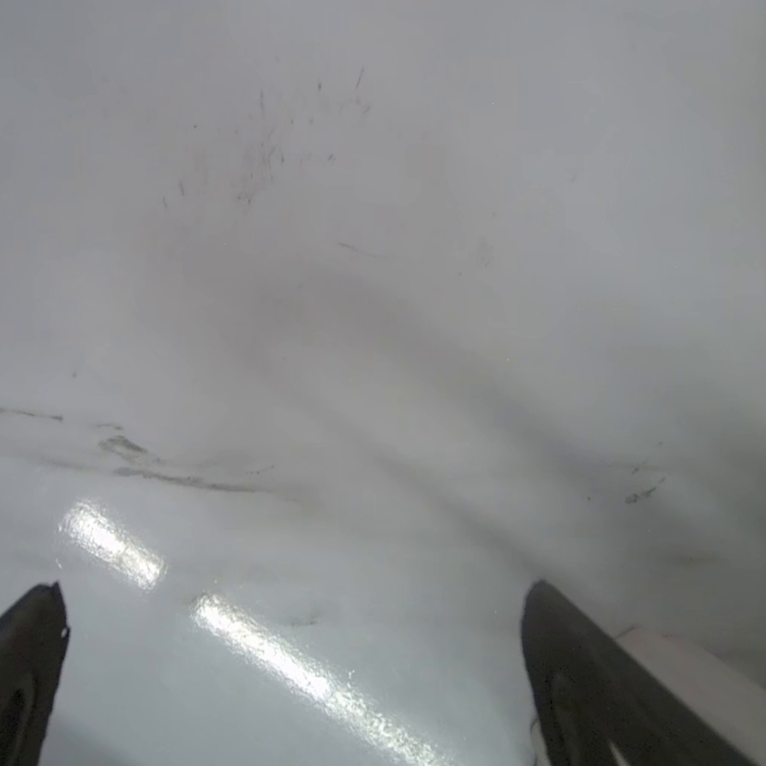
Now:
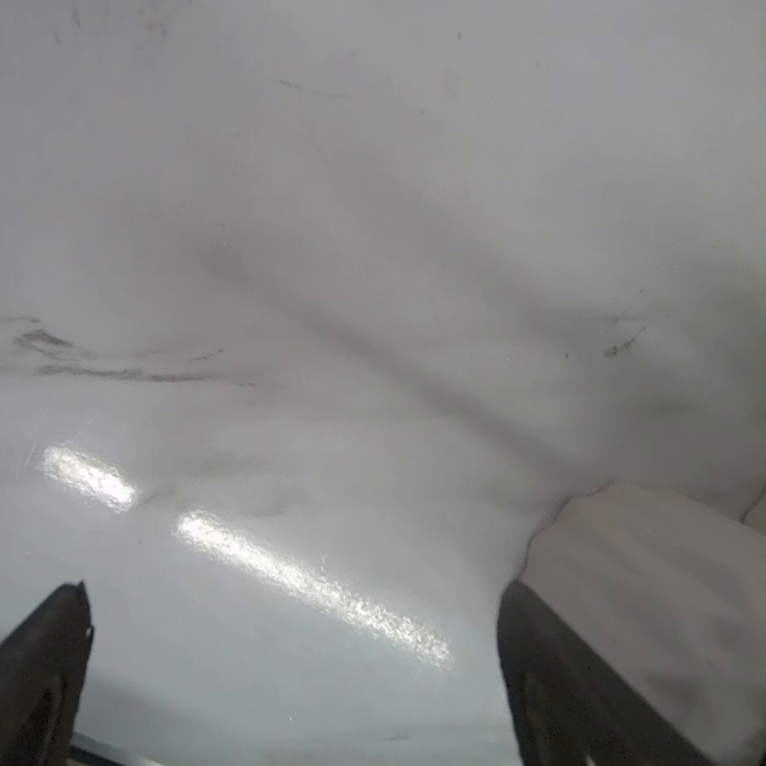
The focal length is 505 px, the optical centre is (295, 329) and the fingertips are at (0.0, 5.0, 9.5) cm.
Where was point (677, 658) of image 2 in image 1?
out of view
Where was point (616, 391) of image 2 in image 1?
[638, 537]
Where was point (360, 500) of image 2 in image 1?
[388, 619]
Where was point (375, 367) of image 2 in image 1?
[409, 493]
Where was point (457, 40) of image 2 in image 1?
[492, 218]
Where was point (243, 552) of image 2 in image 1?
[276, 659]
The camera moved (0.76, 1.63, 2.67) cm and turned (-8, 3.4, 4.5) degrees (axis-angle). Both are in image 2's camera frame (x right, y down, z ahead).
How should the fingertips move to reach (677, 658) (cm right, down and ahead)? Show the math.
In image 1: out of view, so can't triangulate
Depth by eye ≈ 13.7 cm
Right of the camera ≈ 10.4 cm
Down from the camera ≈ 8.4 cm
Offset = (right, down, depth) - fingertips = (10.4, 8.4, 13.7) - (0.0, 5.0, 9.5) = (10.4, 3.4, 4.2) cm
Is that point where the fingertips would close? no
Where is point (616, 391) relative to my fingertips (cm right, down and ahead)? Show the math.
In image 1: (638, 537)
Lens distortion: small, but non-square pixels can throw off triangulation
Depth by eye ≈ 19.1 cm
Right of the camera ≈ 12.2 cm
Down from the camera ≈ 2.2 cm
Offset = (right, down, depth) - fingertips = (12.2, 2.2, 19.1) - (0.0, 5.0, 9.5) = (12.2, -2.8, 9.6) cm
Is that point where the fingertips would close? no
